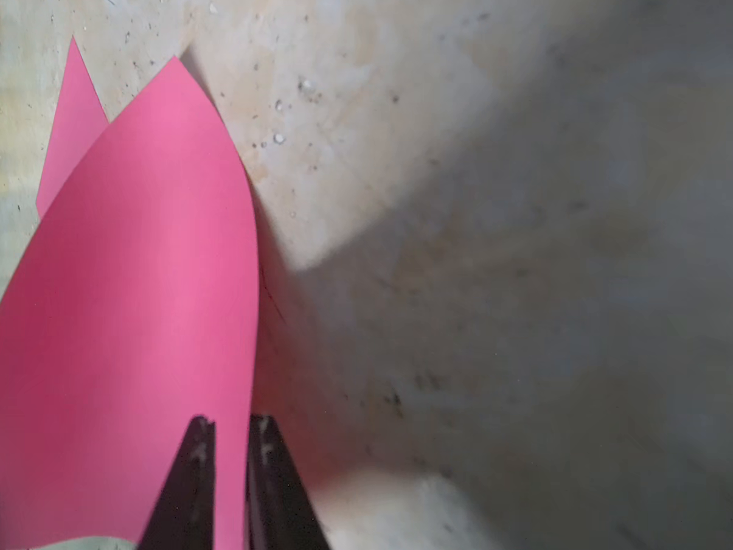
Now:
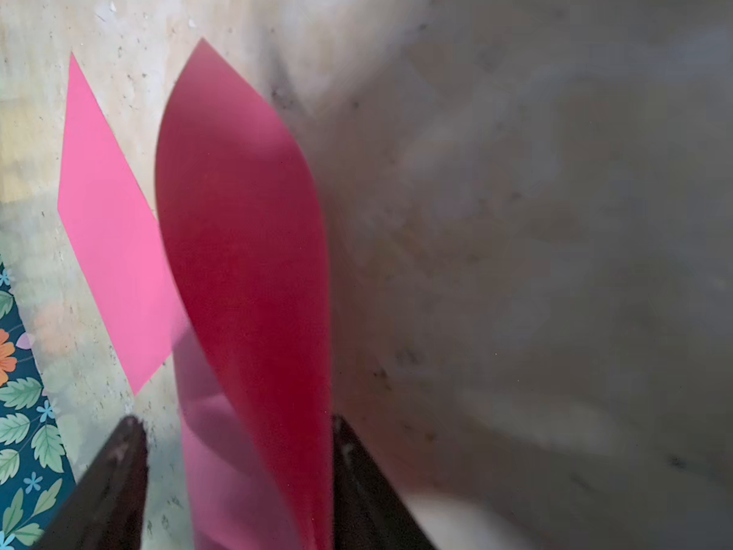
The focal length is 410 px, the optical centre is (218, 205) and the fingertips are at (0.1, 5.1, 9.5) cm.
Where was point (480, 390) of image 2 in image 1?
[513, 422]
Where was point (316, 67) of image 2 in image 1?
[354, 58]
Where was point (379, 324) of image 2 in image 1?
[398, 343]
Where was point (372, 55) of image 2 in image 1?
[421, 46]
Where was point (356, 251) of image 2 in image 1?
[379, 261]
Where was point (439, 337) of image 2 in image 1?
[470, 360]
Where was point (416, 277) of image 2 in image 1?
[449, 292]
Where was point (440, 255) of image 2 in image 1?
[480, 268]
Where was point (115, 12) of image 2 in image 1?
out of view
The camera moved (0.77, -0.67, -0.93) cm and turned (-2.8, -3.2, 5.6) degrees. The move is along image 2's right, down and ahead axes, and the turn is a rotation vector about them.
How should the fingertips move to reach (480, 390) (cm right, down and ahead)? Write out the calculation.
Same point in image 1: (513, 422)
Lens distortion: small
Corrected for the turn = (513, 422) rotated by (2.8, 3.2, -5.6) degrees = (561, 375)
Disparity in x = 561 - 480 = 81 px
Pixels from centre = 561 - 218 = 343 px
Depth = (focal length * move right - pixels from centre * move ahead) / disparity = (410 * 0.77 - 343 * (-0.93)) / 81 = (315.7 - (-318.99)) / 81 = 634.69 / 81 = 7.8 cm
Right of the camera ≈ 5.0 cm
Down from the camera ≈ 3.3 cm
Offset = (right, down, depth) - fingertips = (5.0, 3.3, 7.8) - (0.1, 5.1, 9.5) = (4.9, -1.8, -1.7) cm
Between the fingers? no
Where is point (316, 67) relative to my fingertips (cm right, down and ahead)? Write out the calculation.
Same point in image 1: (354, 58)
Lens distortion: small
Corrected for the turn = (354, 58) rotated by (2.8, 3.2, -5.6) degrees = (366, 17)
Disparity in x = 366 - 316 = 50 px
Pixels from centre = 366 - 218 = 148 px
Depth = (focal length * move right - pixels from centre * move ahead) / disparity = (410 * 0.77 - 148 * (-0.93)) / 50 = (315.7 - (-137.64)) / 50 = 453.34 / 50 = 9.1 cm
Right of the camera ≈ 2.2 cm
Down from the camera ≈ -2.8 cm
Offset = (right, down, depth) - fingertips = (2.2, -2.8, 9.1) - (0.1, 5.1, 9.5) = (2.1, -7.9, -0.4) cm
Between the fingers? no
